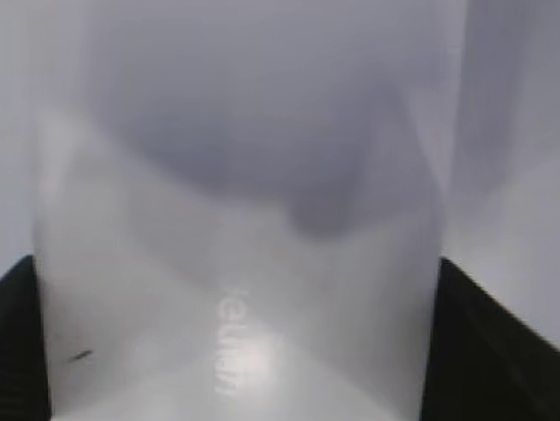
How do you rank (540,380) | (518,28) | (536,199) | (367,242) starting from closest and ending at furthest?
(540,380)
(367,242)
(518,28)
(536,199)

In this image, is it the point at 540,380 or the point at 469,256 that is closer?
the point at 540,380

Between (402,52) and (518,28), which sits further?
(518,28)

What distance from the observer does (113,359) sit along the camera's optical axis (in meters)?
0.11

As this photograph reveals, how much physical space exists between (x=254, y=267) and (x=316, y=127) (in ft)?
0.08

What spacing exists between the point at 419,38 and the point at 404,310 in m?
0.04

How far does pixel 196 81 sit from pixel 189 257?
2.7 centimetres

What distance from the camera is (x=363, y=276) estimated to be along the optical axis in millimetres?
108

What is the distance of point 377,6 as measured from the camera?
9.3cm

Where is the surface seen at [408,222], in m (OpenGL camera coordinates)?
(0.019, -0.002, -0.106)

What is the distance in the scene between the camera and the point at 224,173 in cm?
9.9

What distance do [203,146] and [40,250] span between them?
0.03 m

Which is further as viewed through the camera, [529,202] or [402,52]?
[529,202]

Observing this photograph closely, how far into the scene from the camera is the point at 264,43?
0.308 feet

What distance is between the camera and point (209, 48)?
94 millimetres

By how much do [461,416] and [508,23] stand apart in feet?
0.34

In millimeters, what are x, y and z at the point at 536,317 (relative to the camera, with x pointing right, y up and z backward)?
(73, -30, -208)

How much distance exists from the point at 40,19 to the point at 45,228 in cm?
3.1

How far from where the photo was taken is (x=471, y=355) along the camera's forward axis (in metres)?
0.09

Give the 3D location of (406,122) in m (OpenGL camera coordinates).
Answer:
(0.018, 0.013, -0.100)

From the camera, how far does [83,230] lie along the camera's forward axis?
0.10 meters

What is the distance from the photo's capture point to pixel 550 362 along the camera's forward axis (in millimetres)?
88

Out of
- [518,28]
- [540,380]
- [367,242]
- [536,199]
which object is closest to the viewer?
[540,380]
